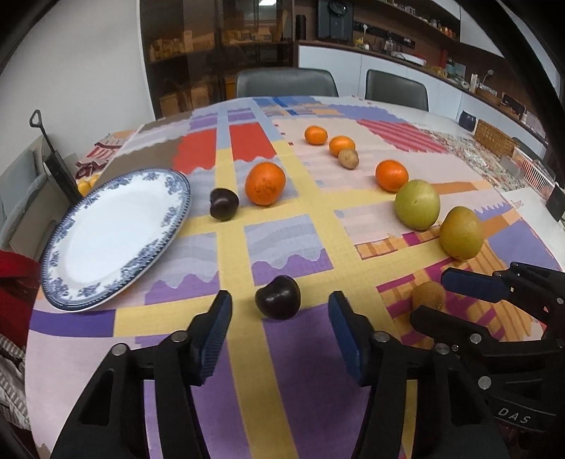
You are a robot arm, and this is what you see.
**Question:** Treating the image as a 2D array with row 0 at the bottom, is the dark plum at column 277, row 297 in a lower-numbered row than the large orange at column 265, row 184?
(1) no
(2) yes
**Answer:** 2

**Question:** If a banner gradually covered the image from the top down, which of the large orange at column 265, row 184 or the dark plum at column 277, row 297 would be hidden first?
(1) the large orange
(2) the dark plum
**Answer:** 1

